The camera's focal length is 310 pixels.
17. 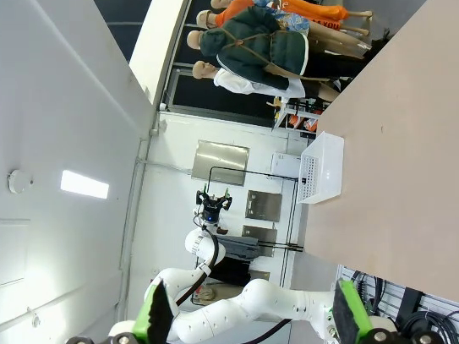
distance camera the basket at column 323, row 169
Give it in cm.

Its depth is about 93 cm.

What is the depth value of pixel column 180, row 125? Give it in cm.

438 cm.

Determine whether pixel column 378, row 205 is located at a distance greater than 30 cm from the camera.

yes

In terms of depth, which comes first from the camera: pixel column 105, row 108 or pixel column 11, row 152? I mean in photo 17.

Pixel column 11, row 152 is closest.

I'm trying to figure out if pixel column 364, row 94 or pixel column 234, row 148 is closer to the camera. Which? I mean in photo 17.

Pretty sure it's pixel column 364, row 94.

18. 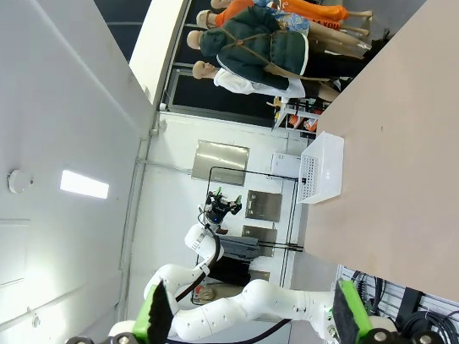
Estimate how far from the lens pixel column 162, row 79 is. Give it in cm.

439 cm, roughly.

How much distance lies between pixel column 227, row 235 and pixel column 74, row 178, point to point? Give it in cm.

Looks like 223 cm.

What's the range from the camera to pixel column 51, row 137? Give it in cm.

Around 198 cm.

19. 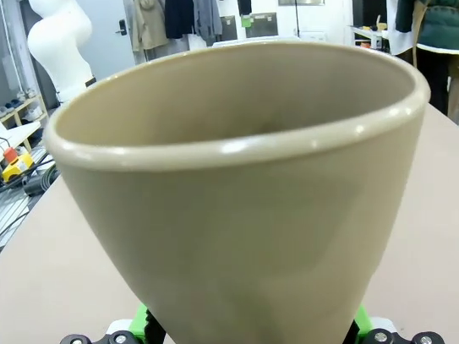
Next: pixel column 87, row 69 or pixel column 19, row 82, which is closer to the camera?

That would be pixel column 87, row 69.

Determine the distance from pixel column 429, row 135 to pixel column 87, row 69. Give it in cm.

About 76 cm apart.

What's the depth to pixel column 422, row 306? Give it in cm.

About 16 cm from the camera.

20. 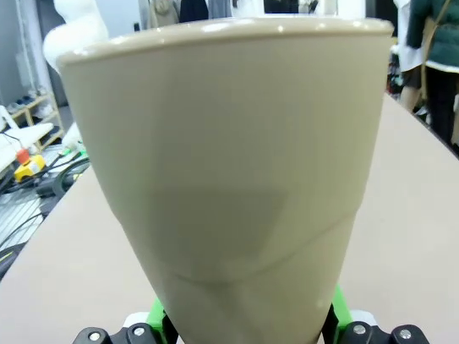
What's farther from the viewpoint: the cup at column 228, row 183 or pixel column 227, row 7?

Pixel column 227, row 7 is the more distant one.

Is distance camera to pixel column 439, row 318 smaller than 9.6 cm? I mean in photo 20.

no

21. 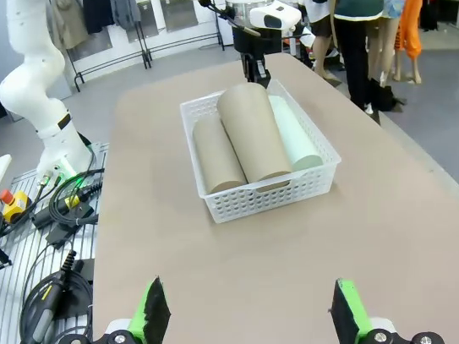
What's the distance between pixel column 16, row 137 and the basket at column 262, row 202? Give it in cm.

~351 cm

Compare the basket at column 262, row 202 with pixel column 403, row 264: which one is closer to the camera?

It looks like pixel column 403, row 264 is nearer.

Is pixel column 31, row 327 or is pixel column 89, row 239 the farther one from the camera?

It would be pixel column 89, row 239.

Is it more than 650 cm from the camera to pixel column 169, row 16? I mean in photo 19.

no

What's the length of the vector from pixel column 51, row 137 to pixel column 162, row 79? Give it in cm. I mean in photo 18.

It comes to 268 cm.

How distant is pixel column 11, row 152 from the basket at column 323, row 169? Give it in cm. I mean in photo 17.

Somewhere around 175 cm.

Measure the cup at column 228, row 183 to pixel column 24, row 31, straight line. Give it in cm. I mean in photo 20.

Somewhere around 400 cm.

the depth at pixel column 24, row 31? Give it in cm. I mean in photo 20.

Looks like 275 cm.

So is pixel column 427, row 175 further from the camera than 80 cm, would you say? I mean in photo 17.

no

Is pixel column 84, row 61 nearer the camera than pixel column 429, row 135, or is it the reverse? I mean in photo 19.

Pixel column 429, row 135 is nearer the lens.

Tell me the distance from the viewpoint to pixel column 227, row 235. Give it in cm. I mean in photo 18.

Its depth is about 403 cm.

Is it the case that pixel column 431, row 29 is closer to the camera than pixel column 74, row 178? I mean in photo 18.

yes

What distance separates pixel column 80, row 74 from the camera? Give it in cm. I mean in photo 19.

The camera is 69 cm from pixel column 80, row 74.

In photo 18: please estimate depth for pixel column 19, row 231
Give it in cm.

Its depth is about 166 cm.

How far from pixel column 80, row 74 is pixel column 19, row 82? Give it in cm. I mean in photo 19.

The distance is about 297 cm.

